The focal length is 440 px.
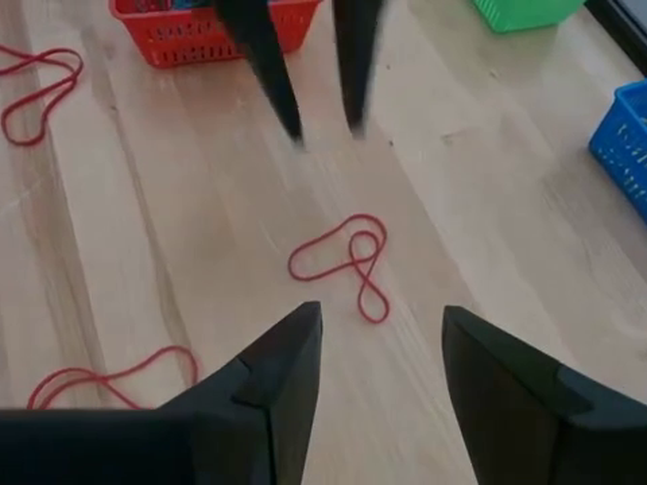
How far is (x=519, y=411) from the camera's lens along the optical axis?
6.7 cm

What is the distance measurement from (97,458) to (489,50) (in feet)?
1.523

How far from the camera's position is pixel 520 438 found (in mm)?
67

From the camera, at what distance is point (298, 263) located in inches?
11.69

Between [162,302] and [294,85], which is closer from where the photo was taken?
[162,302]

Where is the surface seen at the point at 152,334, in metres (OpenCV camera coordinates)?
(-0.102, 0.055, 0.266)

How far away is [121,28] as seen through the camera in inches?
14.36

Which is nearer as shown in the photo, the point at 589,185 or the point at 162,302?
the point at 162,302

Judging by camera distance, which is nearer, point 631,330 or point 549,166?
point 631,330

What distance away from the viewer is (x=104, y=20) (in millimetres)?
366

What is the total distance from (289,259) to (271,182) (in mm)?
61

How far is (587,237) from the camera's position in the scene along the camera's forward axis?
1.101 ft

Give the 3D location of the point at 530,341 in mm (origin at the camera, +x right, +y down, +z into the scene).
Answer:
(143, 68, 293)

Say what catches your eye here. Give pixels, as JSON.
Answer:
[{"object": "twisted band", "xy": [345, 262]}]

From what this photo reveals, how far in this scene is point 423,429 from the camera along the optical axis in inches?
10.26

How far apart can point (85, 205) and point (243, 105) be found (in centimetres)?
13.6

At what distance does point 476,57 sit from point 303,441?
1.360 ft

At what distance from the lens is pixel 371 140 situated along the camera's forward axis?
1.143 ft
